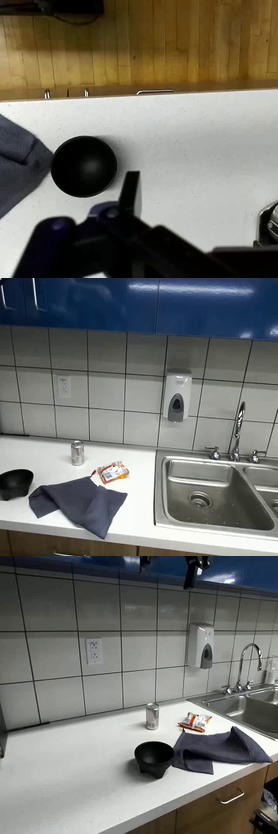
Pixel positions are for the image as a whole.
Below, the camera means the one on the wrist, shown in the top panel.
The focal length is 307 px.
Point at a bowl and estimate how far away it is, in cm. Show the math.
Location: (84, 166)
Edge pixels: (51, 166), (117, 166)
Size in pixels = 117 − 51 = 66 px
Actual size ≈ 12.1 cm
Depth = focal length × actual size ÷ size in pixels = 307 × 12.1 ÷ 66 = 56.3 cm
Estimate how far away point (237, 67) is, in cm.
155.7
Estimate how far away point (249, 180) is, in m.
0.77
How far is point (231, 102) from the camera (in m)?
0.69
